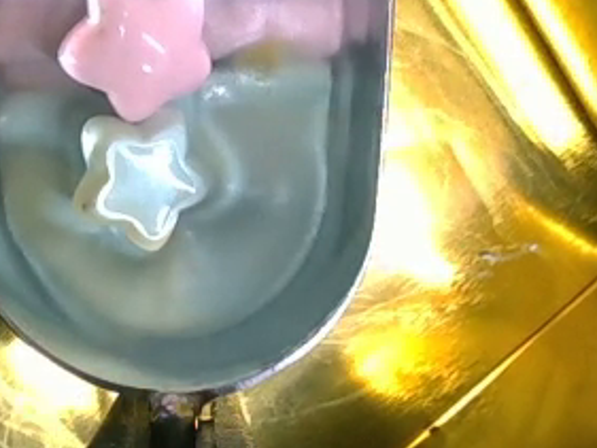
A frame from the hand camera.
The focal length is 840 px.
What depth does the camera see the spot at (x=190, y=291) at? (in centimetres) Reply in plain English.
The distance between the lens and the spot at (x=190, y=291) is 12.1 centimetres.
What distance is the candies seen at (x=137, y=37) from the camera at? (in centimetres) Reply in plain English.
The candies seen at (x=137, y=37) lies at roughly 11.0 centimetres from the camera.
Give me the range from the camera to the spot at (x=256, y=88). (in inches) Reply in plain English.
From where the picture was taken, the spot at (x=256, y=88) is about 4.6 inches away.
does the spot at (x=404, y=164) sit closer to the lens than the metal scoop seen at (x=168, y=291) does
Nope
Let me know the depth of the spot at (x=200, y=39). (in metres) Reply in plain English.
From the viewpoint of this photo, the spot at (x=200, y=39) is 0.112 metres away.
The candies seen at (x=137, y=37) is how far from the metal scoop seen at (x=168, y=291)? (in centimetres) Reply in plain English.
The actual distance between the metal scoop seen at (x=168, y=291) and the candies seen at (x=137, y=37) is close to 3.6 centimetres.
